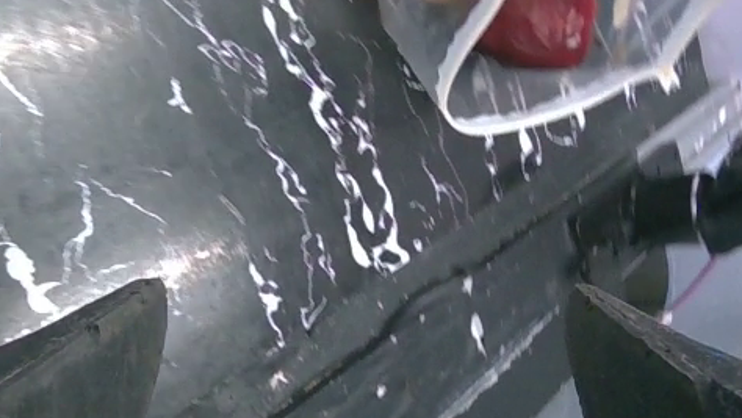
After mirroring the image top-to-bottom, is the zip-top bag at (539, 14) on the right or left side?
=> Right
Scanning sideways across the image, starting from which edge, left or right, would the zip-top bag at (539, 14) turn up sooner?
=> Right
